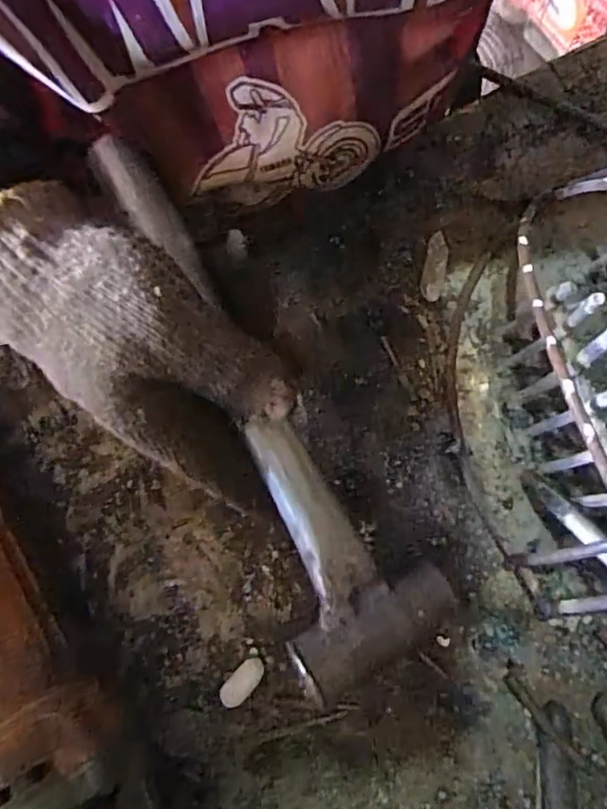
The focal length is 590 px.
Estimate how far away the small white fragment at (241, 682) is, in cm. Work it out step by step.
Opposite edges: (262, 661), (222, 705)
True size ≈ 2.8 cm
Apparent size = √((262 − 222)² + (705 − 661)²) = 59 px
Depth = focal length × true size ÷ apparent size = 590 × 2.8 ÷ 59 = 28.0 cm
